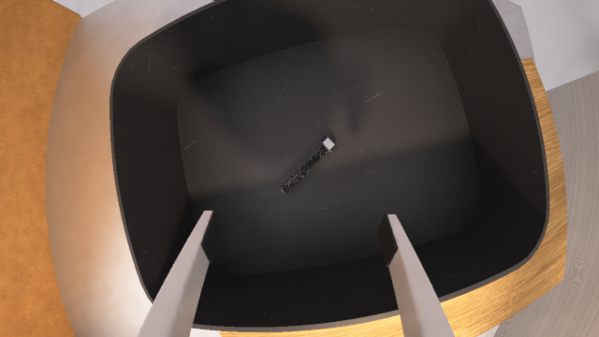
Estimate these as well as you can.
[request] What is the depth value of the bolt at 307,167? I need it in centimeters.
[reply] 17.9 centimeters.
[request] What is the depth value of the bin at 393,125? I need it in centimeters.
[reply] 17.7 centimeters.
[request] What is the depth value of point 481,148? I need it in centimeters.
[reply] 15.3 centimeters.
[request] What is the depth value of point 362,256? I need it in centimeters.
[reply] 18.1 centimeters.
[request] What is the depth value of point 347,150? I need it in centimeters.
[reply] 18.2 centimeters.
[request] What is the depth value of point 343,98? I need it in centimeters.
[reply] 18.3 centimeters.
